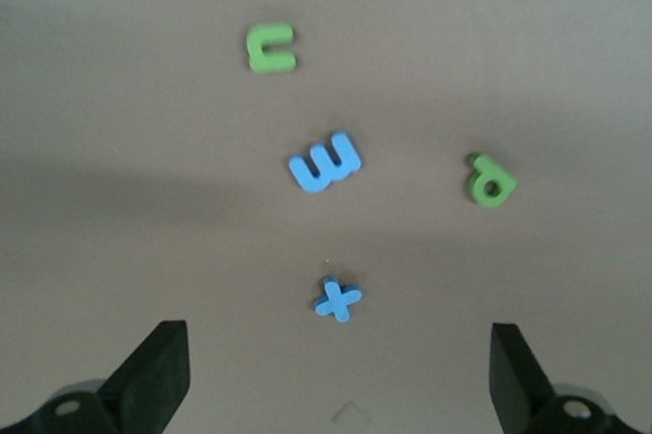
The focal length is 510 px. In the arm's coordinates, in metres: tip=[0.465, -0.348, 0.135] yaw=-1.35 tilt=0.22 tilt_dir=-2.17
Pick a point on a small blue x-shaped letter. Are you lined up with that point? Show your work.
Small blue x-shaped letter: at (338, 297)
Going straight down, the gripper lands at: (316, 206)
Error right in the picture ≈ 0.011 m
Error up in the picture ≈ -0.057 m
Picture right, in the arm's axes = (cos(yaw), sin(yaw)) = (cos(-1.35), sin(-1.35)) = (0.219, -0.976)
Picture up, in the arm's axes = (-sin(yaw), cos(yaw)) = (0.976, 0.219)
Move = error right × picture right + error up × picture up = 0.011 × (0.219, -0.976) + (-0.057) × (0.976, 0.219) = (-0.053, -0.023) m
Goal = tip + move = (0.465, -0.348) + (-0.053, -0.023) = (0.412, -0.371) m
Distance to move = √((-0.053)² + (-0.023)²) = 0.058 m
Lined up (within 0.02 m)? 0.058 ≥ 0.02, so no
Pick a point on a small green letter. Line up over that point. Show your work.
Small green letter: at (491, 185)
Going straight down, the gripper lands at: (316, 206)
Error right in the picture ≈ 0.107 m
Error up in the picture ≈ 0.007 m
Picture right, in the arm's axes = (cos(yaw), sin(yaw)) = (cos(-1.35), sin(-1.35)) = (0.219, -0.976)
Picture up, in the arm's axes = (-sin(yaw), cos(yaw)) = (0.976, 0.219)
Move = error right × picture right + error up × picture up = 0.107 × (0.219, -0.976) + 0.007 × (0.976, 0.219) = (0.030, -0.103) m
Goal = tip + move = (0.465, -0.348) + (0.030, -0.103) = (0.495, -0.451) m
Distance to move = √(0.030² + (-0.103)²) = 0.107 m
Already lined up (within 0.02 m)? 0.107 ≥ 0.02, so no
